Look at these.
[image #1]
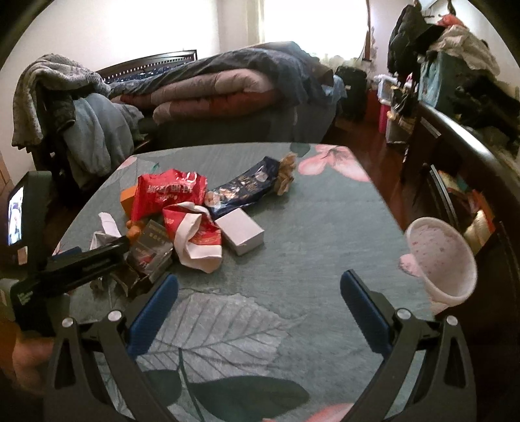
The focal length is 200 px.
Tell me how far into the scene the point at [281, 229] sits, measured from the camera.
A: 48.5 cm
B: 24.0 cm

B

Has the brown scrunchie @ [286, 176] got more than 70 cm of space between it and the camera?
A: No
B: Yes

A

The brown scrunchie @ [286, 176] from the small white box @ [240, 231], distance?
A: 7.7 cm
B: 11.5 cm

B

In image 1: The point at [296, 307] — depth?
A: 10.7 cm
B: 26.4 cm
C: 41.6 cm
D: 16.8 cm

D

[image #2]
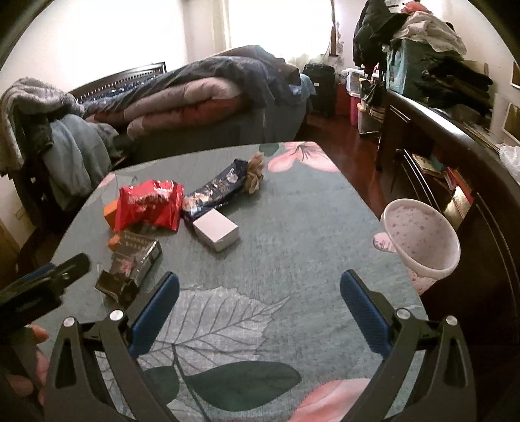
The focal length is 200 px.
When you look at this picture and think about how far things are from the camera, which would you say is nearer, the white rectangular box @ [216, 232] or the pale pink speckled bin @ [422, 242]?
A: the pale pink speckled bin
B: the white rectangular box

B

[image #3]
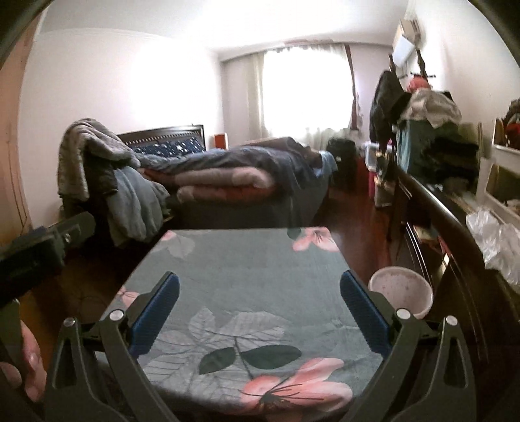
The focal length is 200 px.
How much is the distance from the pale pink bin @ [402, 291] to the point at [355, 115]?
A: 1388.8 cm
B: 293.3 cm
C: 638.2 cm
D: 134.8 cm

B

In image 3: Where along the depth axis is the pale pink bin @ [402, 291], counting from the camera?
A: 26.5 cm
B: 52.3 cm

B

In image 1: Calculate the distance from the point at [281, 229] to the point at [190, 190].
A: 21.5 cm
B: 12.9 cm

B

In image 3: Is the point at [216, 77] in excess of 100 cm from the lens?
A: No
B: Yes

B

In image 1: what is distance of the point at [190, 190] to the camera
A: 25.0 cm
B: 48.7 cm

A

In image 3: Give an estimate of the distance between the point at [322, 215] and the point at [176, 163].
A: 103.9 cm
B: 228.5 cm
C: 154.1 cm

C

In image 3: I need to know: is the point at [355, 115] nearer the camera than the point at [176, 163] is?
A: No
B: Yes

A

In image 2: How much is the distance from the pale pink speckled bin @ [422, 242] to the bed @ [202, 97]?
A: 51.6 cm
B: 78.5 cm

B

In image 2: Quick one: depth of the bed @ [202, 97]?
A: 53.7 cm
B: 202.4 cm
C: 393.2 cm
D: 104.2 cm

A

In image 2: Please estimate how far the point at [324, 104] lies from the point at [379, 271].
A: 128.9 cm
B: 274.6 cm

B

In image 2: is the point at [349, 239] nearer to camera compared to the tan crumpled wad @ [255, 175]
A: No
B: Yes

B

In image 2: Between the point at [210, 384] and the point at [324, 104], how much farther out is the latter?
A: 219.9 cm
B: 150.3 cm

A

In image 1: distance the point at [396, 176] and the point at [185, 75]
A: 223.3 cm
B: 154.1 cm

B

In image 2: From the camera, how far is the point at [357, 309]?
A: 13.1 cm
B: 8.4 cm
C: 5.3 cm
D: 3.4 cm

B

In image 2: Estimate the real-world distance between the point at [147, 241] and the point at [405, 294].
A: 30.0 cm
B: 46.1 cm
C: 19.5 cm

A

